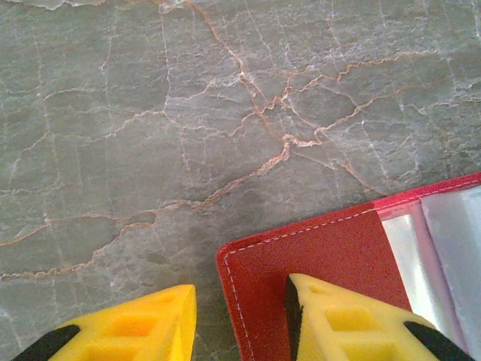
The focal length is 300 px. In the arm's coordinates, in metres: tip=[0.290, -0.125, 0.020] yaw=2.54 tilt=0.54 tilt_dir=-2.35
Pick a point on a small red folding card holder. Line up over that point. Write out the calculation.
Small red folding card holder: at (340, 247)
Spot straight below the gripper: (239, 286)
Gap right in the picture ≈ 0.035 m
Gap up in the picture ≈ 0.012 m
Picture right, in the arm's axes = (cos(yaw), sin(yaw)) = (cos(2.54), sin(2.54)) = (-0.824, 0.566)
Picture up, in the arm's axes = (-sin(yaw), cos(yaw)) = (-0.566, -0.824)
Move = gap right × picture right + gap up × picture up = 0.035 × (-0.824, 0.566) + 0.012 × (-0.566, -0.824) = (-0.036, 0.010) m
Target = tip + move = (0.290, -0.125) + (-0.036, 0.010) = (0.254, -0.115) m
Distance to move = √((-0.036)² + 0.010²) = 0.037 m
Already lined up (within 0.02 m)? 0.037 ≥ 0.02, so no
